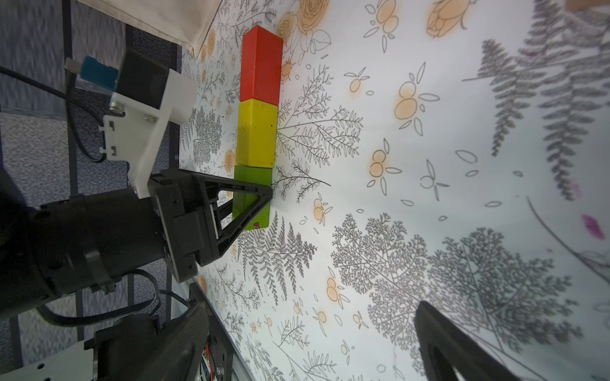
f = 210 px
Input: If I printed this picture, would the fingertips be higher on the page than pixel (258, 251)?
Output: No.
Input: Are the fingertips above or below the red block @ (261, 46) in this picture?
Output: In the picture, the fingertips are below the red block @ (261, 46).
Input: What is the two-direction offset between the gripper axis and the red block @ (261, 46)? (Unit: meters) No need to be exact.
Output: Move 0.05 meters left and 0.11 meters up.
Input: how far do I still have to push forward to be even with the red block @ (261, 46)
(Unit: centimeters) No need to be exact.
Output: I'd say 17 centimeters.
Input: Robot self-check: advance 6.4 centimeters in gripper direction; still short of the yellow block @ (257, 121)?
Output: Yes.
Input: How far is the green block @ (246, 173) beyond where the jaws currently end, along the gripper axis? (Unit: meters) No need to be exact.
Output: 0.13 meters in the pointing direction.
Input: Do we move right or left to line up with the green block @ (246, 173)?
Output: Easy: left.
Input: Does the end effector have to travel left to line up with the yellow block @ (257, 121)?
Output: Yes.
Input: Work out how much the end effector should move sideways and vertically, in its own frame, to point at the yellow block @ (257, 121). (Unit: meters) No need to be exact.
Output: Shift 0.05 meters left and 0.05 meters up.
